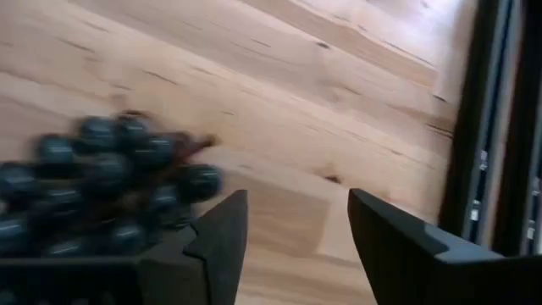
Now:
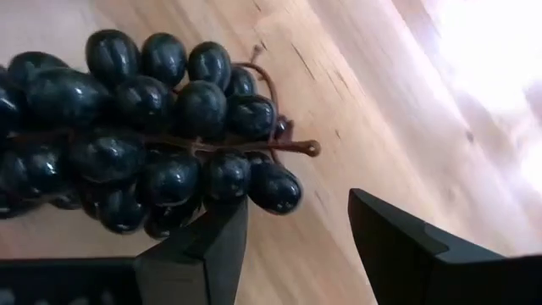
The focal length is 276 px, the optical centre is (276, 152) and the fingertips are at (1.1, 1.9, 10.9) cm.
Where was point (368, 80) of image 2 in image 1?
[222, 56]
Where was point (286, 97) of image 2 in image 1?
[166, 113]
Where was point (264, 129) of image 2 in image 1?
[167, 158]
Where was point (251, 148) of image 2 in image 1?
[167, 173]
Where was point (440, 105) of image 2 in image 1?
[287, 36]
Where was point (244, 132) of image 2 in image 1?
[155, 167]
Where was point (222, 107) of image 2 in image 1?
[121, 165]
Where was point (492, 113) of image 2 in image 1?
[326, 16]
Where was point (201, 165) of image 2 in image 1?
[137, 213]
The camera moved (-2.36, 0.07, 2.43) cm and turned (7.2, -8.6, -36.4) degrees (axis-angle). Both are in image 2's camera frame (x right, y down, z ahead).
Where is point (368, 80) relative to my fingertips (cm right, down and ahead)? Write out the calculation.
In image 1: (222, 56)
Lens distortion: small
With the camera's turn undone = (222, 56) rotated by (-7.2, 8.6, 36.4) degrees = (317, 91)
Parallax in x = 317 − 368 = -51 px
Pixels from centre = 317 − 276 = 41 px
Depth = (focal length × move right − pixels from centre × move ahead) ÷ parallax = (276 × (-2.36) − 41 × 2.43) ÷ (-51) = (-651.36 − 99.63) ÷ (-51) = -750.99 ÷ (-51) = 14.7 cm
Right of the camera = (x − centre x) × depth ÷ focal length = (368 − 276) × 14.7 ÷ 276 = 4.9 cm
Down from the camera = (y − centre y) × depth ÷ focal length = (80 − 152) × 14.7 ÷ 276 = -3.8 cm
Offset = (right, down, depth) − fingertips = (4.9, -3.8, 14.7) − (1.1, 1.9, 10.9) = (3.8, -5.7, 3.8) cm
Is that point where the fingertips would close? no
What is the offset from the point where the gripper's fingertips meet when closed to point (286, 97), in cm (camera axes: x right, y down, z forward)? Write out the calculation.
In image 1: (166, 113)
Lens distortion: small
With the camera's turn undone = (166, 113) rotated by (-7.2, 8.6, 36.4) degrees = (242, 105)
Parallax in x = 242 − 286 = -44 px
Pixels from centre = 242 − 276 = -34 px
Depth = (focal length × move right − pixels from centre × move ahead) ÷ parallax = (276 × (-2.36) − (-34) × 2.43) ÷ (-44) = (-651.36 − (-82.62)) ÷ (-44) = -568.74 ÷ (-44) = 12.9 cm
Right of the camera = (x − centre x) × depth ÷ focal length = (286 − 276) × 12.9 ÷ 276 = 0.5 cm
Down from the camera = (y − centre y) × depth ÷ focal length = (97 − 152) × 12.9 ÷ 276 = -2.6 cm
Offset = (right, down, depth) − fingertips = (0.5, -2.6, 12.9) − (1.1, 1.9, 10.9) = (-0.6, -4.5, 2.0) cm
Is that point where the fingertips would close? no
